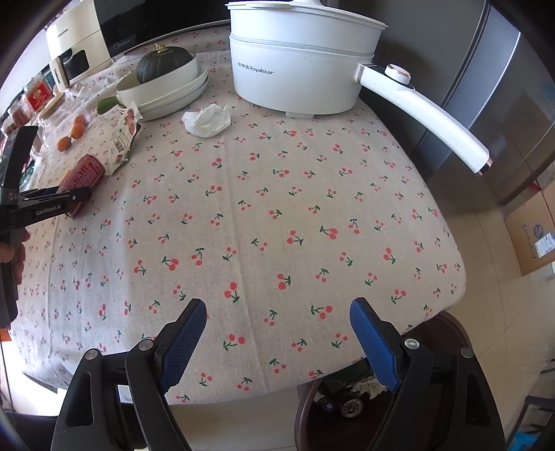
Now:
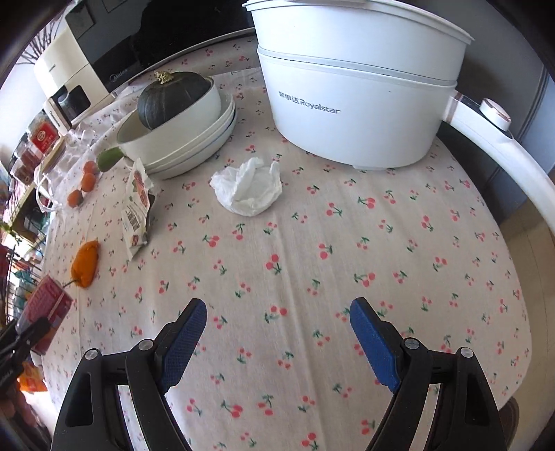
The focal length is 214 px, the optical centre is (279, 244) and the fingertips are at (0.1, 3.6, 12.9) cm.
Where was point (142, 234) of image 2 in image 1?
[125, 153]
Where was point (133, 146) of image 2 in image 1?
[128, 93]
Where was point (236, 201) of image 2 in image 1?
[198, 126]
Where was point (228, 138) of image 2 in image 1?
[199, 96]
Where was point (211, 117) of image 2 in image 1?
[189, 78]
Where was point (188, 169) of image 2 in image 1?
[166, 114]
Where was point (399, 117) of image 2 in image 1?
[315, 76]
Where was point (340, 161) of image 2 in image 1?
[276, 109]
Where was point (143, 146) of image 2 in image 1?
[136, 94]
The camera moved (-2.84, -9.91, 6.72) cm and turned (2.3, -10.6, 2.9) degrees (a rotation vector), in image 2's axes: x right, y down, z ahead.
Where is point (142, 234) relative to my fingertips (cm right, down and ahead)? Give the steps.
Match in image 1: (125, 153)
Lens distortion: too large to triangulate
Depth by eye: about 20.3 cm
Right of the camera: about -15.3 cm
Down from the camera: about -1.1 cm
From the fingertips = (right, down, depth) - fingertips = (-15.3, -1.1, 20.3) - (0.1, 3.6, 12.9) = (-15.4, -4.7, 7.4) cm
Between the fingers? no
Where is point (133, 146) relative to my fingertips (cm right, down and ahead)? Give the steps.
Match in image 1: (128, 93)
Lens distortion: too large to triangulate
Depth by eye: about 18.2 cm
Right of the camera: about -16.6 cm
Down from the camera: about -11.0 cm
From the fingertips = (right, down, depth) - fingertips = (-16.6, -11.0, 18.2) - (0.1, 3.6, 12.9) = (-16.7, -14.6, 5.3) cm
Between the fingers? no
